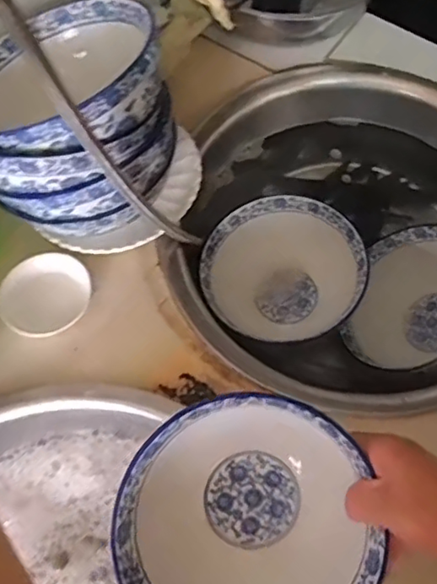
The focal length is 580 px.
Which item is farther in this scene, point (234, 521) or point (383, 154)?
point (383, 154)

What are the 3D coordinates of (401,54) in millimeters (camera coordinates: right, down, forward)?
(268, -347, 811)

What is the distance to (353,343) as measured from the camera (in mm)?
699

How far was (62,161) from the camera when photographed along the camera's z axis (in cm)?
50.6

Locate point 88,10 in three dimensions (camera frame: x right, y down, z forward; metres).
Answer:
(-0.130, -0.288, 0.603)

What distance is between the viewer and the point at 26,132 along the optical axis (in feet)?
1.606

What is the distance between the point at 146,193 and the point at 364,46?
0.465m

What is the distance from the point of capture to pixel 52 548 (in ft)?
2.012

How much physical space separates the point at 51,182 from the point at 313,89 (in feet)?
1.440

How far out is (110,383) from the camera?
0.613m

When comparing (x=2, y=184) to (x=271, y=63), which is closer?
(x=2, y=184)

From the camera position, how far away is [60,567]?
23.70 inches

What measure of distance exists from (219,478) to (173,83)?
22.30 inches

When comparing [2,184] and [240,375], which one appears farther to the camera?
[240,375]

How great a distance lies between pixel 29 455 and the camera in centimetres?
65.0

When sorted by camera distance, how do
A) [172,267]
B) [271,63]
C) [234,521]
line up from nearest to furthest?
[234,521] → [172,267] → [271,63]

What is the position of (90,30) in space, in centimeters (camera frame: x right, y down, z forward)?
(-12.2, -25.5, 57.6)

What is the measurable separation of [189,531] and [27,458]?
0.199 m

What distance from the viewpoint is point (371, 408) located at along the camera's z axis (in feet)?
1.913

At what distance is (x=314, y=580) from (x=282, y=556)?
0.036 m

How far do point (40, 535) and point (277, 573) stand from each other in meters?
0.245

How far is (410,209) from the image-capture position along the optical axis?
2.714ft

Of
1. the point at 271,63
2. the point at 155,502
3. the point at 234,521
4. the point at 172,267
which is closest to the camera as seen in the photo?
the point at 234,521
